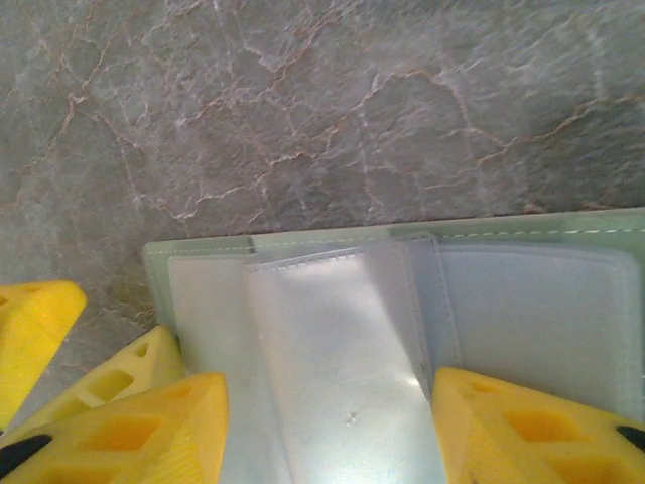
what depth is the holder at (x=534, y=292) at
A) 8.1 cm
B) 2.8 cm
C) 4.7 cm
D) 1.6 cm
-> A) 8.1 cm
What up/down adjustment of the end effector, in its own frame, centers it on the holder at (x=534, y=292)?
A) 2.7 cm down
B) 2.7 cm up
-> B) 2.7 cm up
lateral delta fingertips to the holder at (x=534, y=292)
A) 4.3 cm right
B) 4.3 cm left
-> A) 4.3 cm right
